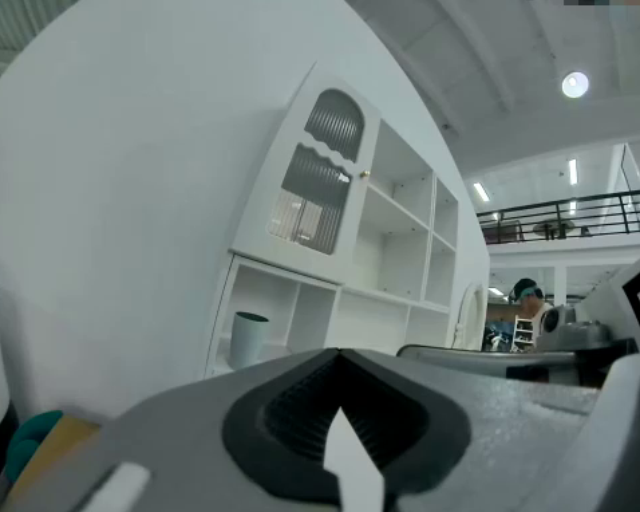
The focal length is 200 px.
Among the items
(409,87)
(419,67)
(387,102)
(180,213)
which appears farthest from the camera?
(419,67)

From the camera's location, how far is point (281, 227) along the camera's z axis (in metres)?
0.44

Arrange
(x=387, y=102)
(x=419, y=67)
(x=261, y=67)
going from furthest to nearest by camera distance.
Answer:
(x=419, y=67) → (x=387, y=102) → (x=261, y=67)

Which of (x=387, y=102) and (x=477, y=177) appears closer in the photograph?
(x=387, y=102)

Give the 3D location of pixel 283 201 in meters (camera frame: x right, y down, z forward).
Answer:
(-0.083, -0.120, 0.439)

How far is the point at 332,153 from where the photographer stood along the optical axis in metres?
0.50

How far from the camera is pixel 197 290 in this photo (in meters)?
0.53

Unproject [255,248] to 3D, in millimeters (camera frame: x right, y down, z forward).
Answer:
(-130, -14, 399)

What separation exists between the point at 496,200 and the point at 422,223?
6.19 metres

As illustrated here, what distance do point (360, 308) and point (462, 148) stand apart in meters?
5.65

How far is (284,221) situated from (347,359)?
37.6 centimetres

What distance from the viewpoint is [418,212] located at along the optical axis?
0.82 meters

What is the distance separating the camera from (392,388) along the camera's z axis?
0.06 metres

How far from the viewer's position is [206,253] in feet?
1.81

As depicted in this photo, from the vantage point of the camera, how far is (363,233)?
0.85 m

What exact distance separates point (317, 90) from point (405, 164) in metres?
0.52

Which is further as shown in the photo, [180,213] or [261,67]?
[261,67]

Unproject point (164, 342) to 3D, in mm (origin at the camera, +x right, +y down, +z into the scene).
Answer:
(-441, 245, 478)

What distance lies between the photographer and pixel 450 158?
145.2 centimetres

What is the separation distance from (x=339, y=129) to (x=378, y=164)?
15.71 inches

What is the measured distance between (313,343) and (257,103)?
0.84 m

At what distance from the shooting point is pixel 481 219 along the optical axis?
367.7 centimetres
